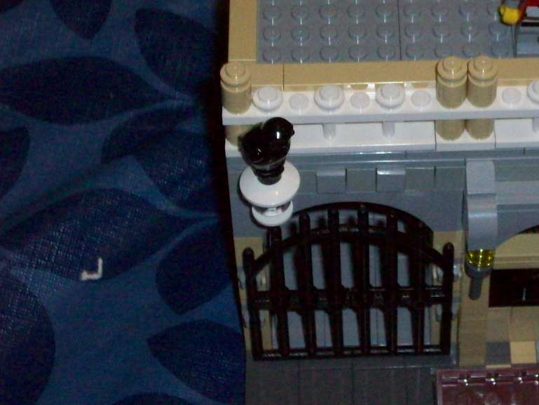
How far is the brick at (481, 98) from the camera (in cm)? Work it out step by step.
Edges: (483, 56), (480, 140)
Physical span ≈ 2.2 cm
Span in pixels = √((483 - 480)² + (140 - 56)²) = 84 px
Focal length ≈ 1990 px
Distance = focal length × physical span / span in pixels = 1990 × 2.2 / 84 = 52.1 cm
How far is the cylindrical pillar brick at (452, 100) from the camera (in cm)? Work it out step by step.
Edges: (451, 57), (450, 140)
Physical span ≈ 2.2 cm
Span in pixels = √((451 - 450)² + (140 - 57)²) = 83 px
Distance = focal length × physical span / span in pixels = 1990 × 2.2 / 83 = 52.7 cm
